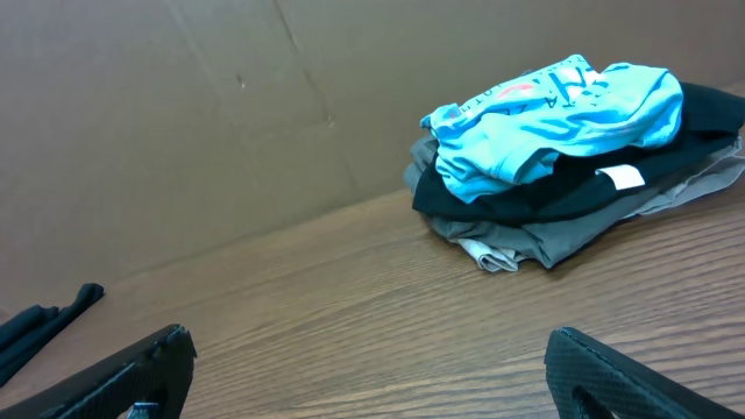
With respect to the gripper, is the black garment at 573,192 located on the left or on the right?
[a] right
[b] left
a

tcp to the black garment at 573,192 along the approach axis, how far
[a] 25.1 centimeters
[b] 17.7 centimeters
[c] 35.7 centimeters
a

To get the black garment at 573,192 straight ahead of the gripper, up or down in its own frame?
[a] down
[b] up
a

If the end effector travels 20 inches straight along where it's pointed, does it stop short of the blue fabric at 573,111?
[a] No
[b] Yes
a

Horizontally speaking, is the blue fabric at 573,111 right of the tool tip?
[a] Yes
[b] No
a

